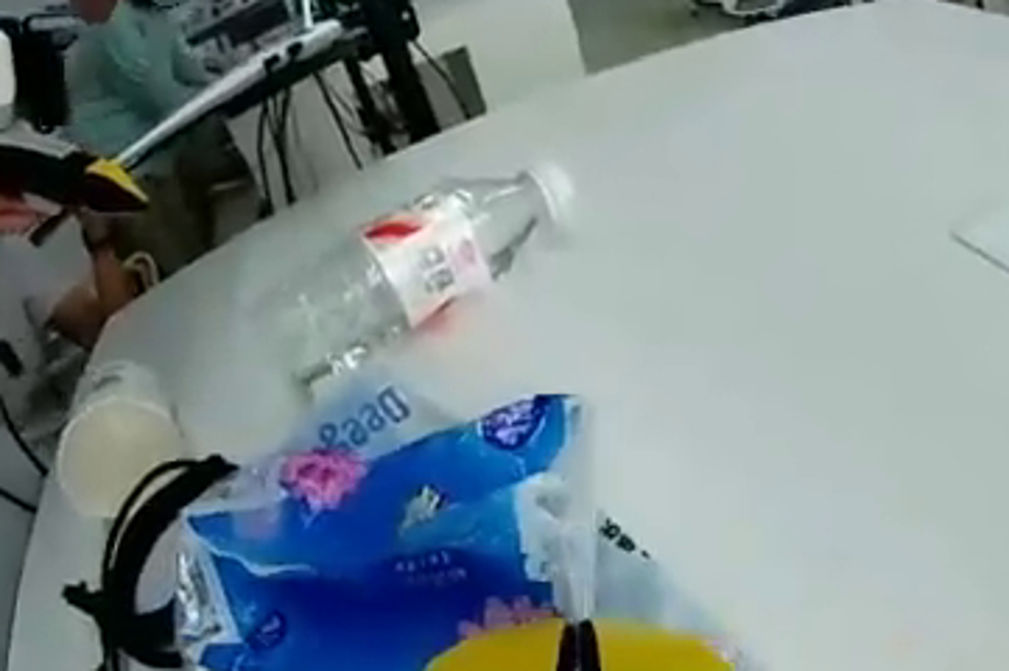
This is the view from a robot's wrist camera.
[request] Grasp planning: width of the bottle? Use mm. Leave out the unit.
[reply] 54
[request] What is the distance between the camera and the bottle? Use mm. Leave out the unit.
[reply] 280
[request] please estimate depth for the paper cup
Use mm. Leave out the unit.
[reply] 231
